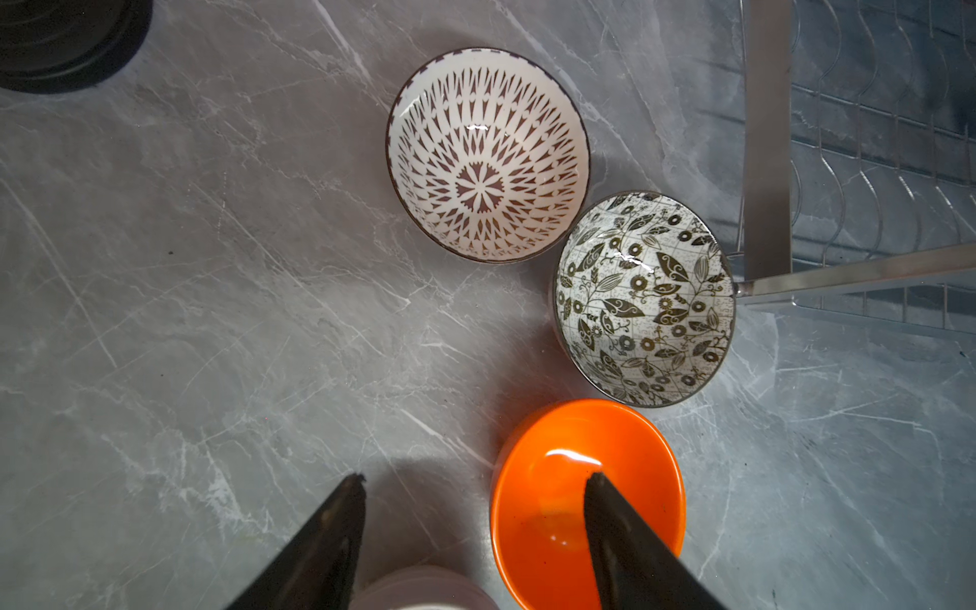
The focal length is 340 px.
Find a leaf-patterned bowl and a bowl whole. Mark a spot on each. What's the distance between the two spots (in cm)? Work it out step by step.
Leaf-patterned bowl: at (642, 284), depth ≈ 24.4 cm
Bowl whole: at (486, 134), depth ≈ 22.6 cm
Difference in the image plane ≈ 14.5 cm
Depth difference = 24.4 − 22.6 = 1.8 cm
Distance = √(difference in the image plane² + depth difference²) = √(14.5² + 1.8²) = 14.6 cm
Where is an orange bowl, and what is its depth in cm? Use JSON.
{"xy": [574, 439], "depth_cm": 20.7}
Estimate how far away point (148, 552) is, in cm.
19.1
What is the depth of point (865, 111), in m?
0.316
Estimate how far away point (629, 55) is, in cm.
27.4
